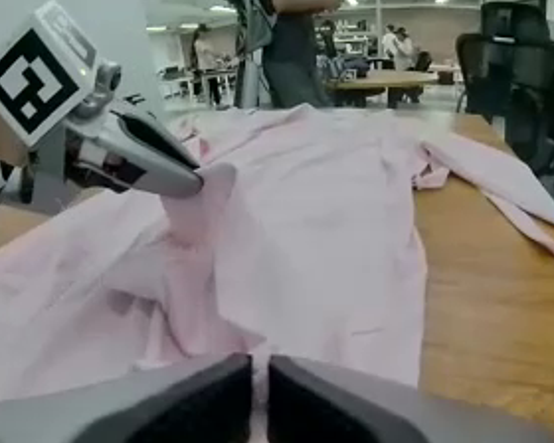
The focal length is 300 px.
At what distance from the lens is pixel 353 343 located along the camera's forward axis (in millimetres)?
205

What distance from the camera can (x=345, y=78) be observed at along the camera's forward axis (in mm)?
1595

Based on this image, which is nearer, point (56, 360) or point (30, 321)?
point (56, 360)

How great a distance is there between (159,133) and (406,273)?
0.859 feet

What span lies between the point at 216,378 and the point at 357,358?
0.449ft

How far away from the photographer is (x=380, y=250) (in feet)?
0.946

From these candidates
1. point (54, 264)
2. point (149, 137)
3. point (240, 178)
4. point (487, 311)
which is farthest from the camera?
point (240, 178)

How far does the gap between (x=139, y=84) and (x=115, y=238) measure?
13.067 feet

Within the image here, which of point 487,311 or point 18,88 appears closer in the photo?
point 18,88

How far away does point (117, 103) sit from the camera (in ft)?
0.799

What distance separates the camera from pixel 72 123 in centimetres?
17.7

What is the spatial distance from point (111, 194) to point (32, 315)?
0.267 meters

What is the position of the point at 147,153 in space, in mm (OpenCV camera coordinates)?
(-107, -56, 229)

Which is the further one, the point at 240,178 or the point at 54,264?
the point at 240,178

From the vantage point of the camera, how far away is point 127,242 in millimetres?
338

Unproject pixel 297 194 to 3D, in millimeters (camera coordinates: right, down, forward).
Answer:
(28, -36, 403)

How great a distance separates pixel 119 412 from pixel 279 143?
22.36 inches

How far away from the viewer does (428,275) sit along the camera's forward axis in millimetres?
265

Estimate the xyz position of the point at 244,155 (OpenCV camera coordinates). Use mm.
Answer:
(-61, -124, 546)

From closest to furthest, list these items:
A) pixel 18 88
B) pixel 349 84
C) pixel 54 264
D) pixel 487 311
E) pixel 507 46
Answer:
pixel 18 88 → pixel 487 311 → pixel 54 264 → pixel 507 46 → pixel 349 84

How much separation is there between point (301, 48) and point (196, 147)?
1108 millimetres

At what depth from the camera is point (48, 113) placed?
0.159m

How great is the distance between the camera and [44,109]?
15.8cm
